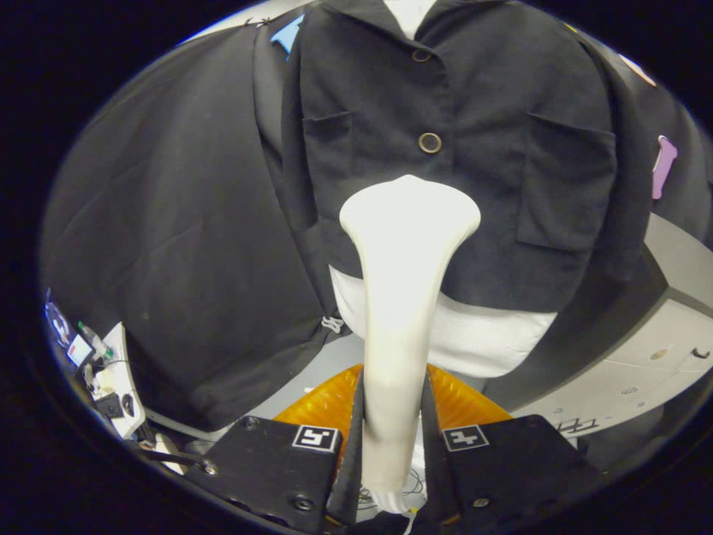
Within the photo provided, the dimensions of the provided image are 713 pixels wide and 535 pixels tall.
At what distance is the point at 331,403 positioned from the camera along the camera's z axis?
0.09m

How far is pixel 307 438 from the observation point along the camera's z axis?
6.1 centimetres

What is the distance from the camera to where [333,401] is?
0.10 meters

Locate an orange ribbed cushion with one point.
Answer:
[468,405]

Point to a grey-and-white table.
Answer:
[121,382]

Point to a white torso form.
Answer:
(479, 338)

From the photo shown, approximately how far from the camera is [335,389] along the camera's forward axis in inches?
4.21

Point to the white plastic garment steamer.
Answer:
[401,297]
